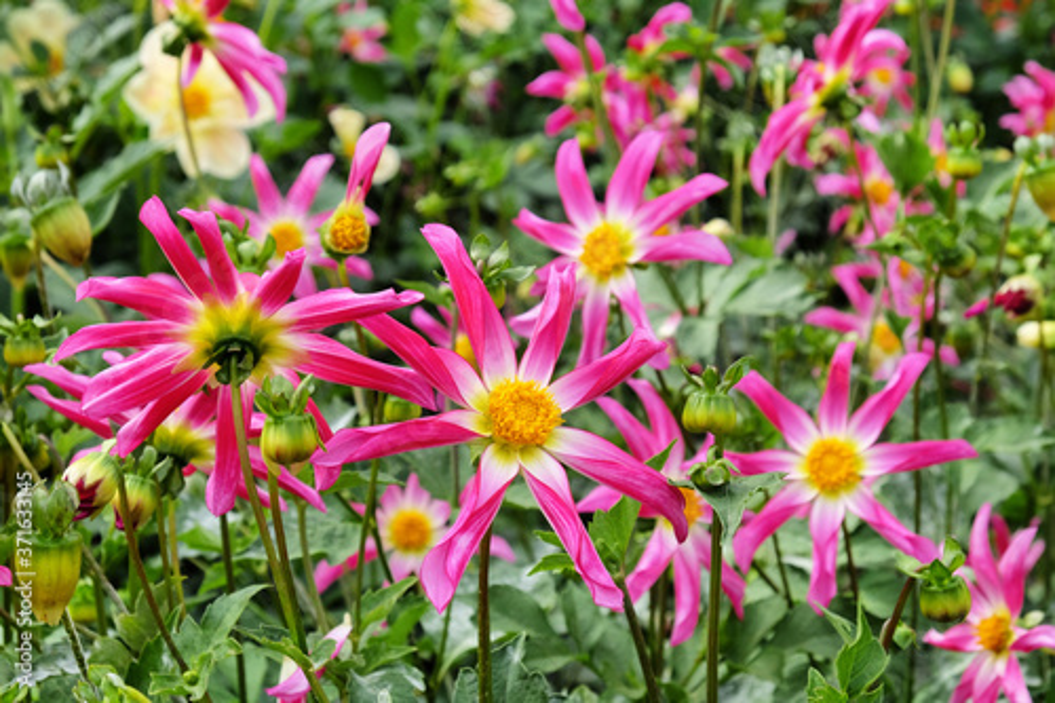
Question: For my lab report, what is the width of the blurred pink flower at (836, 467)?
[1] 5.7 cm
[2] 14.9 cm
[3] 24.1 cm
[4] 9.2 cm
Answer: [4] 9.2 cm

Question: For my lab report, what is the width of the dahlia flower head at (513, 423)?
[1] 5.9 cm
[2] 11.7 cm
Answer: [2] 11.7 cm

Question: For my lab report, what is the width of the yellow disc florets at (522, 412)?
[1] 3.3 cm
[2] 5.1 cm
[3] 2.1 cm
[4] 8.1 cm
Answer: [3] 2.1 cm

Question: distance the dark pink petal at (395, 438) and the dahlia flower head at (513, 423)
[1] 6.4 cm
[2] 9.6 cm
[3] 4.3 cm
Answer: [3] 4.3 cm

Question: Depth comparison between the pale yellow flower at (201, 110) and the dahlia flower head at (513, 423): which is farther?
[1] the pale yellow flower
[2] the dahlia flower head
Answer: [1] the pale yellow flower

